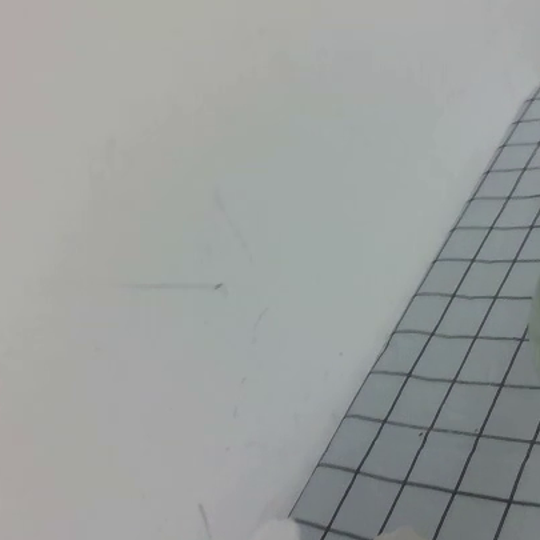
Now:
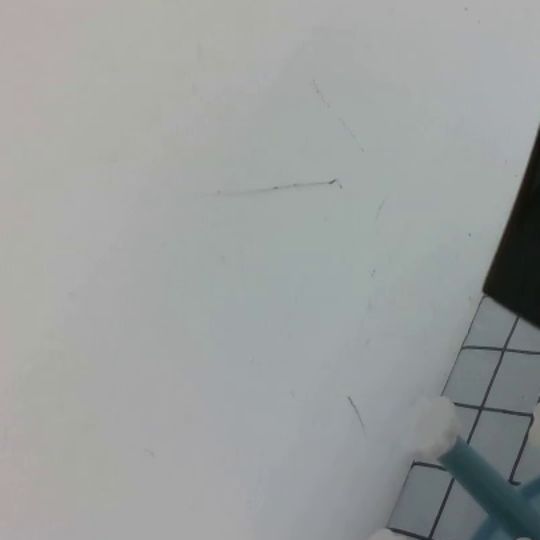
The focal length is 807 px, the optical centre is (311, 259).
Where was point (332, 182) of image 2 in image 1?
[218, 286]
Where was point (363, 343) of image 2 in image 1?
[223, 449]
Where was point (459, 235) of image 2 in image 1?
[330, 354]
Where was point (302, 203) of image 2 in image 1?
[185, 303]
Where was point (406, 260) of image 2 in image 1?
[277, 372]
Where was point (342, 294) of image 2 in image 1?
[210, 397]
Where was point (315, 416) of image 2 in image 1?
[163, 520]
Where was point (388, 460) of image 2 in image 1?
out of view
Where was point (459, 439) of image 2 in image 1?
out of view
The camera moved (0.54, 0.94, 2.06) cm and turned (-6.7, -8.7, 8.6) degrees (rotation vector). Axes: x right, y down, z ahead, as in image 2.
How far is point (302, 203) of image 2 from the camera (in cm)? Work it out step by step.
Match in image 1: (185, 303)
Lens distortion: small
Without the rotation = (185, 303) rotated by (6.7, 8.7, -8.6) degrees = (309, 218)
Shift in y = 218 − 203 = 15 px
Pixels from centre = 218 − 259 = -41 px
Depth = (focal length × move down − pixels from centre × move ahead) / shift = (807 × 0.94 − (-41) × 2.06) / 15 = (758.58 − (-84.46)) / 15 = 843.04 / 15 = 56.2 cm
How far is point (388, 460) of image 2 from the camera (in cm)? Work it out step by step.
Match in image 1: out of view, so can't triangulate
Depth ≈ 60.1 cm
